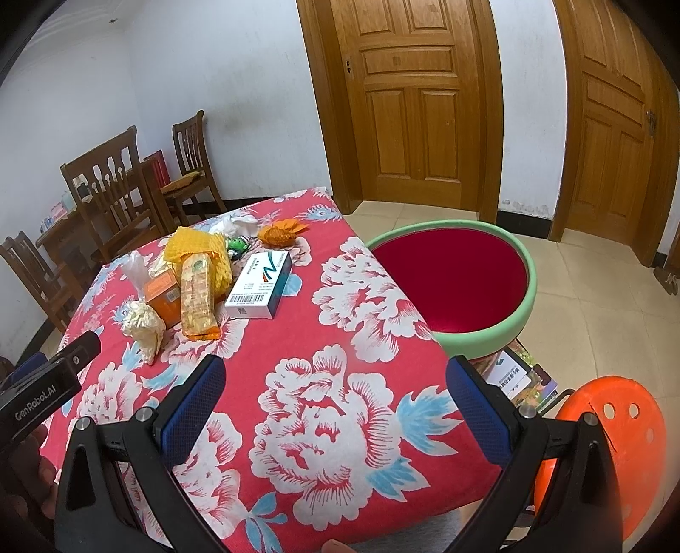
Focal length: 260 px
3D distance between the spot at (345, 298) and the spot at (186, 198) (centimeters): 175.6
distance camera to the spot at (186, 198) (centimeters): 152.6
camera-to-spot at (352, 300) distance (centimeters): 25.1
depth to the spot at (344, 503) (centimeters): 11.5
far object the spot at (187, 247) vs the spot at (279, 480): spot at (187, 247)
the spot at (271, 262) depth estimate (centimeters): 28.8
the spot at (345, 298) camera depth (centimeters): 25.3
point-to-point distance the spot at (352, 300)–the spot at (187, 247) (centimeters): 22.1
